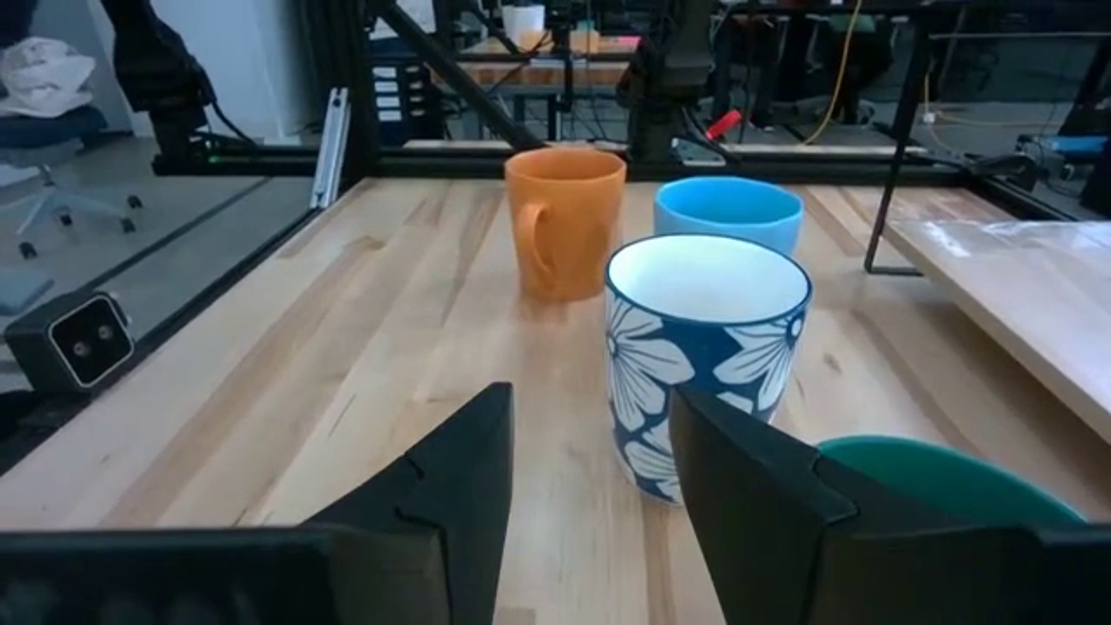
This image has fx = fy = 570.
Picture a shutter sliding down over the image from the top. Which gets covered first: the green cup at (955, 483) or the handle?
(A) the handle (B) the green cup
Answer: A
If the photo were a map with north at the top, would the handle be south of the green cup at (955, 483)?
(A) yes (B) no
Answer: B
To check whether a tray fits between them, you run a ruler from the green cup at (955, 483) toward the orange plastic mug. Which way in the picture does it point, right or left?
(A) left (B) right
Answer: A
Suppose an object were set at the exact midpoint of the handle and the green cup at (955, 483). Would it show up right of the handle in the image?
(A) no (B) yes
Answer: B
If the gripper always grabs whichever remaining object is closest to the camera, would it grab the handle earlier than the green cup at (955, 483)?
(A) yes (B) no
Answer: B
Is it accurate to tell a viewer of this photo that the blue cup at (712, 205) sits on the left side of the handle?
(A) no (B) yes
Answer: A
